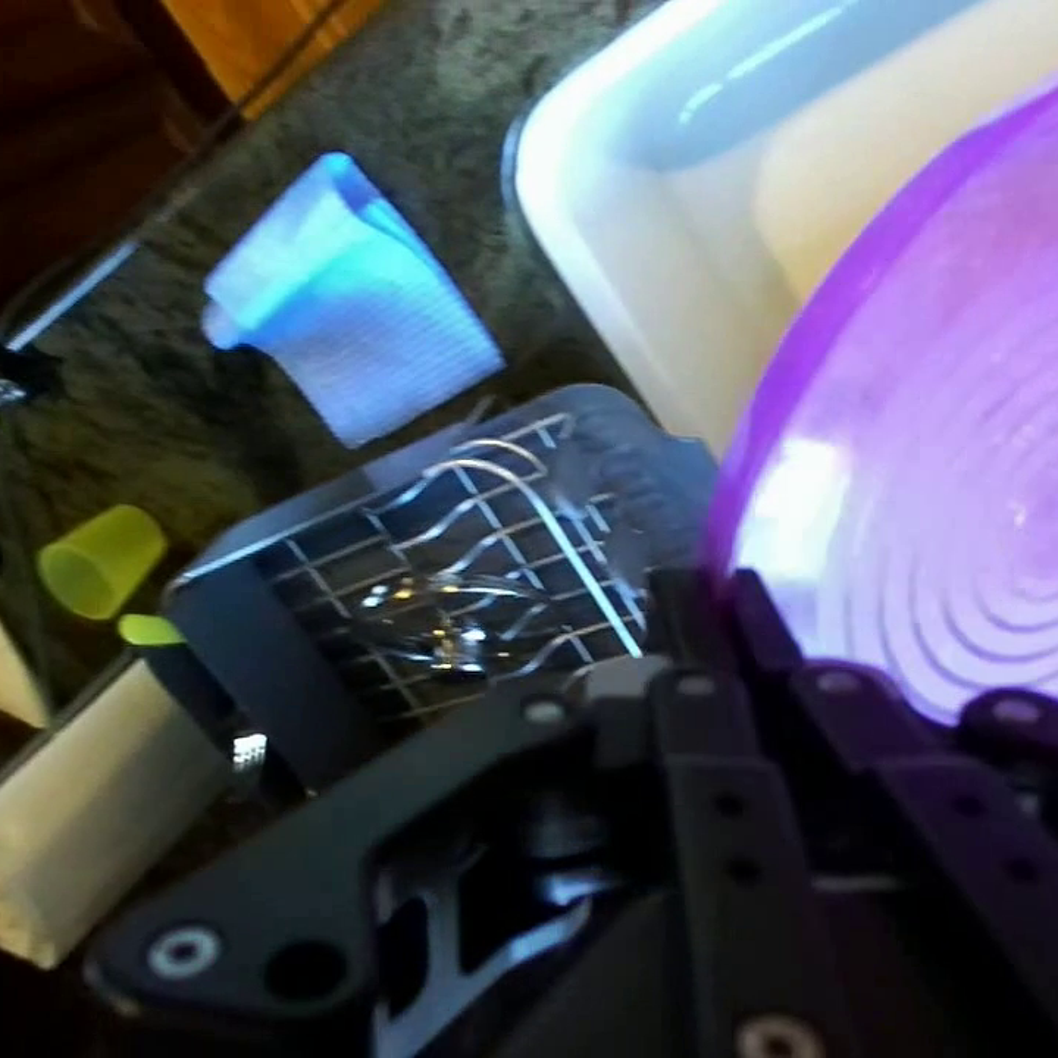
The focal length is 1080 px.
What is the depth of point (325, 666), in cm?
87.3
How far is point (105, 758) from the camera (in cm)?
90.8
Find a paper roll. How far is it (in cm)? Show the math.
Location: (71, 816)
Endpoints: (17, 759), (140, 879)
Apparent size = sqrt((140 - 17)^2 + (879 - 759)^2) = 172 px
Real size: about 14.3 cm
Depth = focal length * real size / apparent size = 1080 * 14.3 / 172 = 89.8 cm
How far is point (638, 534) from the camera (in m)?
0.694
